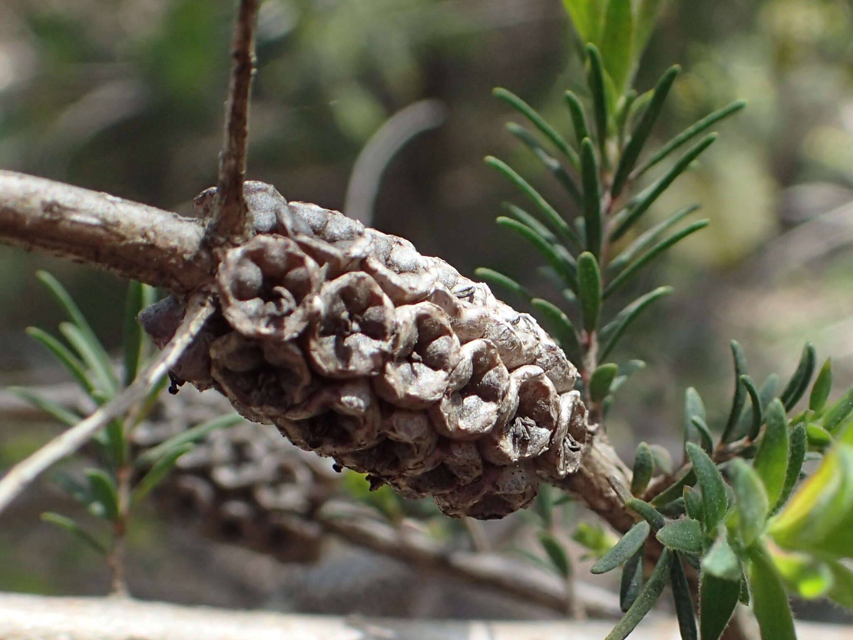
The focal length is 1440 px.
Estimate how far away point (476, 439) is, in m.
0.104
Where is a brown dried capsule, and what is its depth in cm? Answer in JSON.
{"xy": [383, 363], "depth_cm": 9.9}
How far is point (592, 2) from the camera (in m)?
0.122
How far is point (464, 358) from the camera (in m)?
0.103
